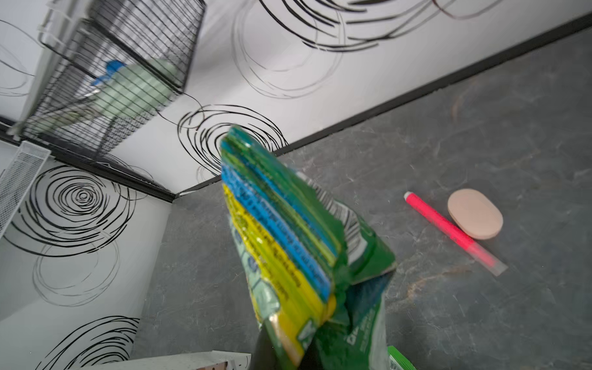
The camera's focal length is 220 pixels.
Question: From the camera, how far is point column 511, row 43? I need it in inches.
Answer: 14.1 in

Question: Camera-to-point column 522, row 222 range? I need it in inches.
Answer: 10.5 in

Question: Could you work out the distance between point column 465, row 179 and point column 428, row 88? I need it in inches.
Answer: 7.2 in

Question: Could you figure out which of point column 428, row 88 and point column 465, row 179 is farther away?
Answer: point column 428, row 88

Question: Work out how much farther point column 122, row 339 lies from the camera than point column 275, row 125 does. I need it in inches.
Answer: 4.4 in

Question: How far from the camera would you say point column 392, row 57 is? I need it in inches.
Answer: 15.1 in

